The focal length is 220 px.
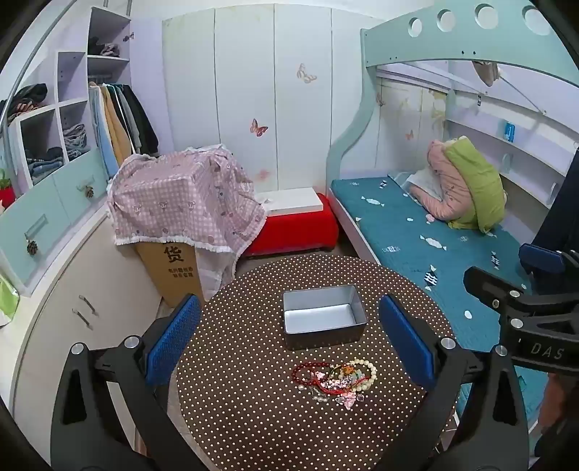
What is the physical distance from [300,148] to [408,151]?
879 mm

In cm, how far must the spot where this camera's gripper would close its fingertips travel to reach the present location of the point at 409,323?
7.2

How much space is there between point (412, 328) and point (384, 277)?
1.416 feet

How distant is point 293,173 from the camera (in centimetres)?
149.0

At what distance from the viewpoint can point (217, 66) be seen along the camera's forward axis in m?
1.01

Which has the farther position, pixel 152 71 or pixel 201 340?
pixel 152 71

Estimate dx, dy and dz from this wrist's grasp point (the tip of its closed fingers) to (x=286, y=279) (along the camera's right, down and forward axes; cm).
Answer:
(-0.7, 6.3, 35.3)

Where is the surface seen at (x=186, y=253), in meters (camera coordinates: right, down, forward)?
(-0.469, 0.084, 0.941)

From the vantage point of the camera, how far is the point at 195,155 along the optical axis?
1000mm

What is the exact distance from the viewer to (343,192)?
1.40 meters

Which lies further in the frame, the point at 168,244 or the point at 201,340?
the point at 168,244

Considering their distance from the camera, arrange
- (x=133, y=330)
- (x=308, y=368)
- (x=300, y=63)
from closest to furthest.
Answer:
(x=308, y=368) < (x=133, y=330) < (x=300, y=63)

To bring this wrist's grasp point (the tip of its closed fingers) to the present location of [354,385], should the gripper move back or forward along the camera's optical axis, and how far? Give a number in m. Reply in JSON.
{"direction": "forward", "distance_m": 0.144}

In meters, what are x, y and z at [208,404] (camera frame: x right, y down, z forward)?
(-0.128, 0.266, 0.257)

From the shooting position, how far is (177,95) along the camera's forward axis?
1.05m

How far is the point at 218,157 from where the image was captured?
1.09m

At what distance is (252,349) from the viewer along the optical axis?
347 millimetres

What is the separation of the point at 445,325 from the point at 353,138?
1349mm

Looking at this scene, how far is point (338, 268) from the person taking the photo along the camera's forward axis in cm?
50.6

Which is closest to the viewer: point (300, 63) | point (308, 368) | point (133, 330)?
point (308, 368)

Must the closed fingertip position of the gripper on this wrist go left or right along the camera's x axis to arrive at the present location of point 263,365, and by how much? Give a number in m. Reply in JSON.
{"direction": "left", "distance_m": 0.043}

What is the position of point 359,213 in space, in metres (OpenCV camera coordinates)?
(0.386, -0.121, 1.191)

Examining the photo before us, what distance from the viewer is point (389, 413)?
0.23m

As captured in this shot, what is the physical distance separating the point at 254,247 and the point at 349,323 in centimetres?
106.5

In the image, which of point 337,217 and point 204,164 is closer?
point 204,164

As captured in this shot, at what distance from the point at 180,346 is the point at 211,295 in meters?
1.06

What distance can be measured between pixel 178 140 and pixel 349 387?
4.939 ft
